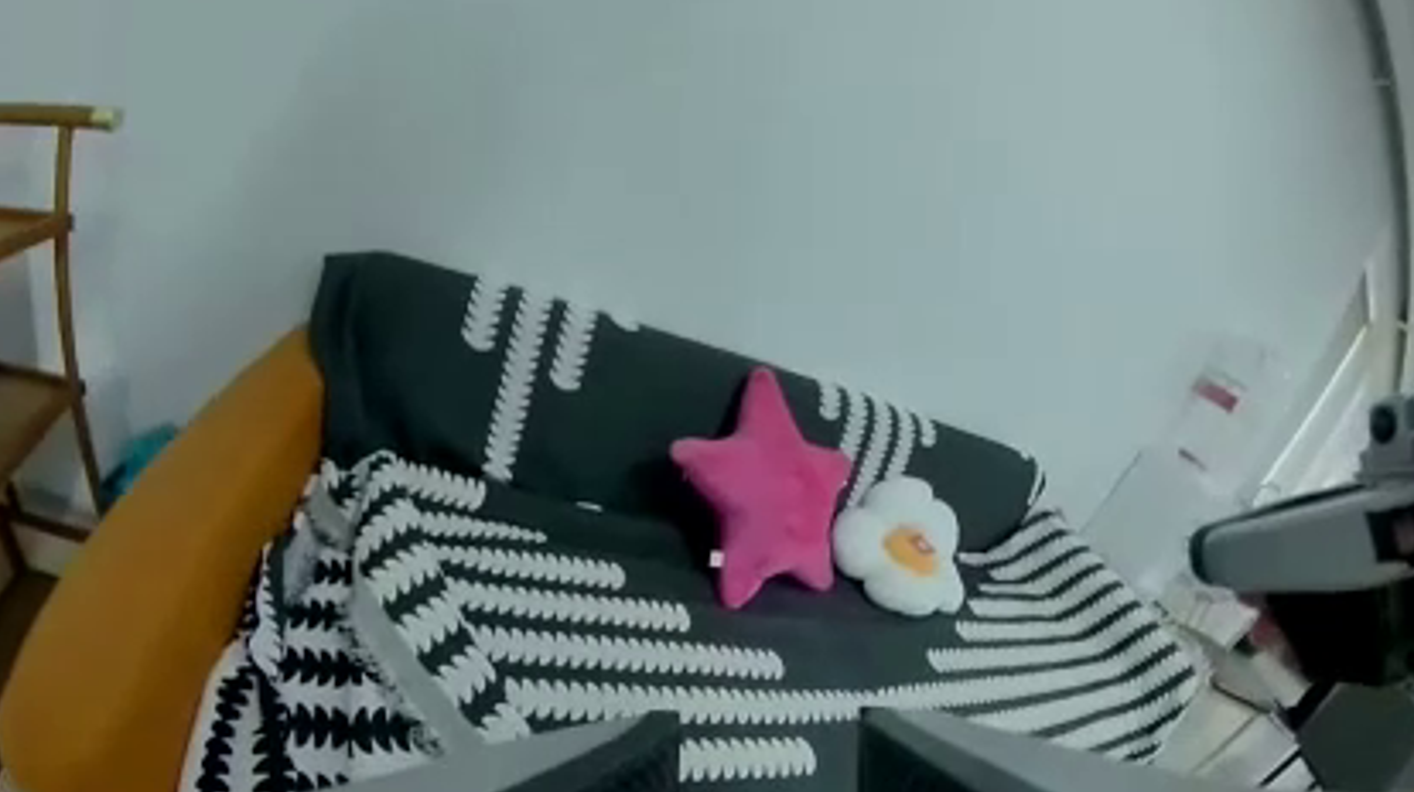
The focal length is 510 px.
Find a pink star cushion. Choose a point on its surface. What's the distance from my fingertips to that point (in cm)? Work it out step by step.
Where the fingertips would meet: pixel (818, 696), depth ≈ 11.0 cm
Pink star cushion: pixel (770, 483), depth ≈ 77.7 cm
Ahead = object depth - fingertip depth = 77.7 - 11.0 = 66.7 cm
Right of the fingertips ≈ -2.8 cm
Down from the fingertips ≈ -1.8 cm
Total distance = √(ahead² + right² + down²) = √(66.7² + (-2.8)² + (-1.8)²) = 66.8 cm
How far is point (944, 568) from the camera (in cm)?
101.4
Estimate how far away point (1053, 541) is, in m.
1.281
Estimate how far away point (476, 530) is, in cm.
64.3
